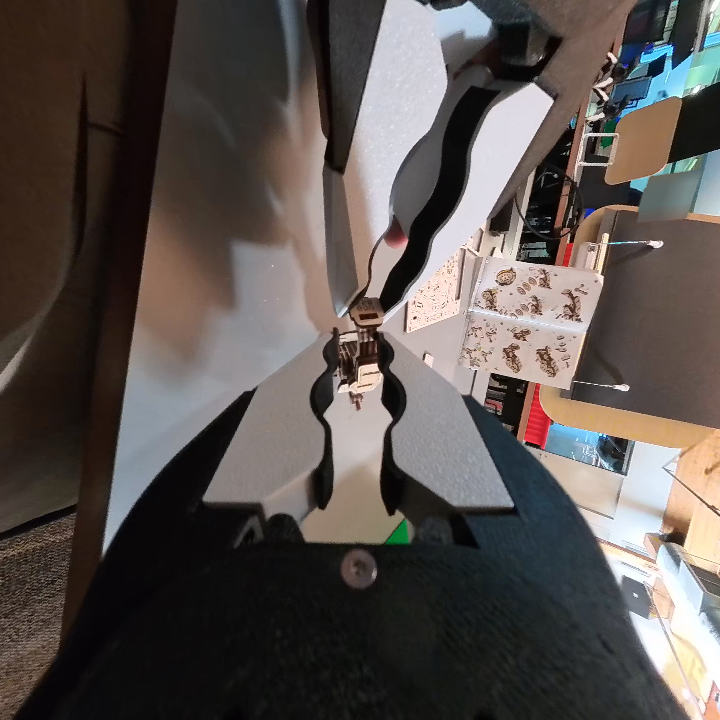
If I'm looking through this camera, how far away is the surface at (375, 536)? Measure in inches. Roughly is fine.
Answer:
13 in
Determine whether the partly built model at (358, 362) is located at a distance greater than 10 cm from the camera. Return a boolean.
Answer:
true
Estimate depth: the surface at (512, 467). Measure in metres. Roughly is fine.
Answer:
0.07 m
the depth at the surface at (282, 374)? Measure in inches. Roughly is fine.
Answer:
4 in
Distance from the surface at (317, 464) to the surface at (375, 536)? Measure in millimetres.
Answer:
324 mm
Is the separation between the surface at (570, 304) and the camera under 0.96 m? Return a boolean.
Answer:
true
